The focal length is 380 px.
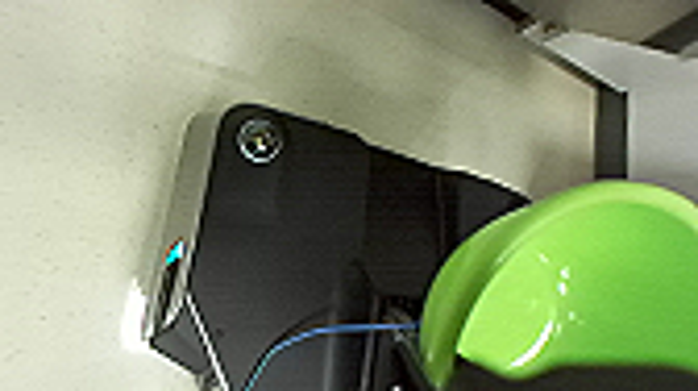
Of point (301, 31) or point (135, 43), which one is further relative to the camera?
point (301, 31)

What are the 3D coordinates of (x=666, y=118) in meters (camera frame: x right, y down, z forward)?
(1.078, -0.261, 1.279)

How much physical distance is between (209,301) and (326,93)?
588 millimetres

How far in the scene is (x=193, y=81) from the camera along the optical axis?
2.437 feet

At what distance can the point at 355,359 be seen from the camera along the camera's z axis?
18.19 inches

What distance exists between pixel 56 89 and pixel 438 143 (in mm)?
848

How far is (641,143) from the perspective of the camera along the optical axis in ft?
4.41

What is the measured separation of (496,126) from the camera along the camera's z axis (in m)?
1.17

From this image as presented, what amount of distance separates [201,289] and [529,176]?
1.13 metres

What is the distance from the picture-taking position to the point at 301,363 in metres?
0.45

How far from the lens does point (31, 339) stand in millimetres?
600

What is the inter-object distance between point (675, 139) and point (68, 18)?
170.0cm

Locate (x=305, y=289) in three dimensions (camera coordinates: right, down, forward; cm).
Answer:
(-5.5, 11.8, 47.6)

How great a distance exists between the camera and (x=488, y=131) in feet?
3.77

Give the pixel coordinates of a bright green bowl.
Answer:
(587, 276)

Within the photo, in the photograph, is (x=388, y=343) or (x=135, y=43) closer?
(x=388, y=343)

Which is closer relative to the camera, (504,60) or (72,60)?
(72,60)

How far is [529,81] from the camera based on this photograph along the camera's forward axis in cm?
126.7
